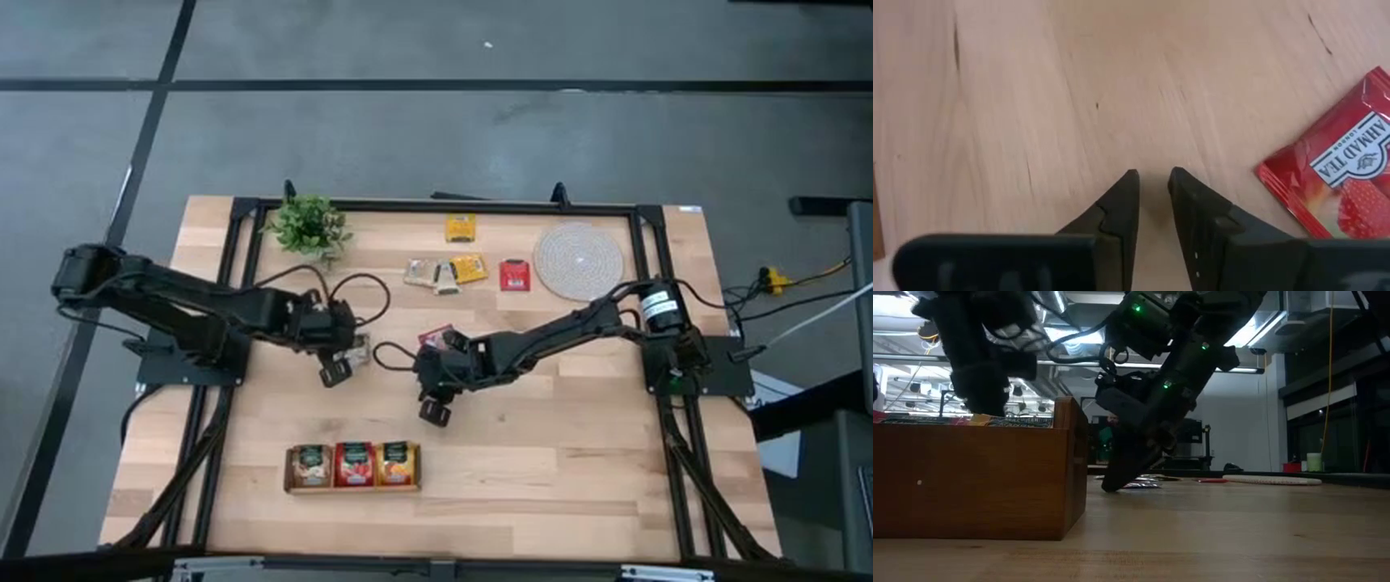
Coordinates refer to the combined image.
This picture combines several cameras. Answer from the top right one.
In the camera picture, the jaws need to travel toward the red tea sachet near (1337, 161) by going up.
Taken left-right from the claw, the red tea sachet near (1337, 161) is located 6.5 centimetres right.
